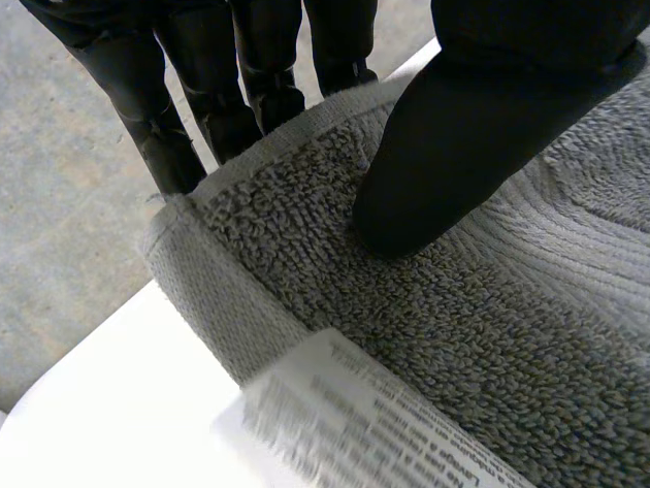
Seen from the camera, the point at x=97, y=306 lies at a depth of 50.3 cm.
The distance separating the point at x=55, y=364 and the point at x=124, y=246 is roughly 16.9 cm.
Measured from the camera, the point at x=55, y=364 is 49.6 cm away.
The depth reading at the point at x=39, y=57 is 42.8 cm.
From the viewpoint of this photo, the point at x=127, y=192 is 49.0 cm away.
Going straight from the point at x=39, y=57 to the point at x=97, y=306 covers 28.8 cm.
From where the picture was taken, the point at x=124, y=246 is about 50.2 cm away.
